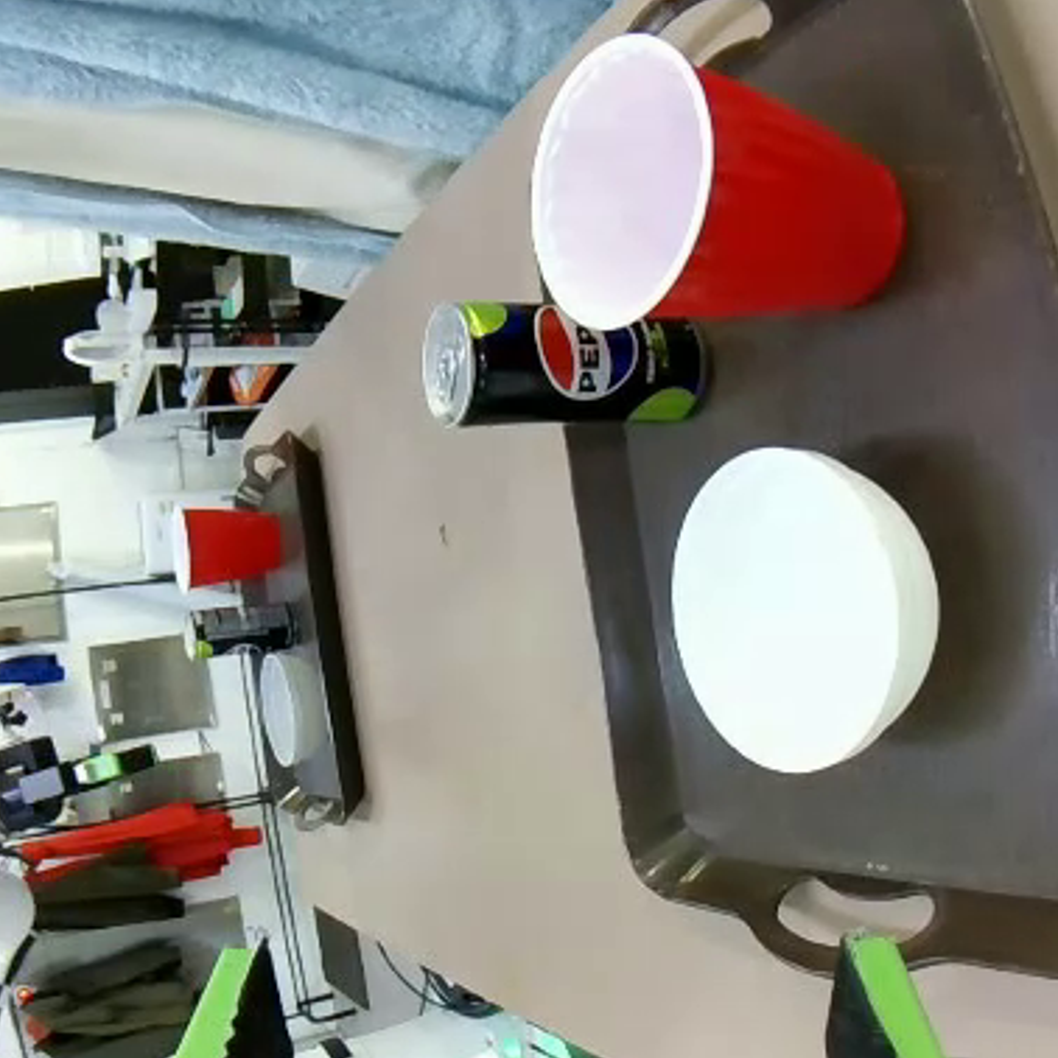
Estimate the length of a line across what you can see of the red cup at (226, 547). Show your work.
Real span ≈ 7.6 cm
Opposite edges: (226, 510), (226, 583)
Span in the image = 583 - 510 = 73 px
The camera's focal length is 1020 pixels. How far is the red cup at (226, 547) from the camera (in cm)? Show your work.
Distance = focal length * real span / span in the image = 1020 * 7.6 / 73 = 106.2 cm
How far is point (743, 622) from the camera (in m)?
0.359
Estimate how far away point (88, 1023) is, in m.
3.965
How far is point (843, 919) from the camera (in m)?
0.397
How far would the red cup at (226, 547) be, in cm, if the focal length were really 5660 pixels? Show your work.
Distance = focal length * real span / span in the image = 5660 * 7.6 / 73 = 589.3 cm
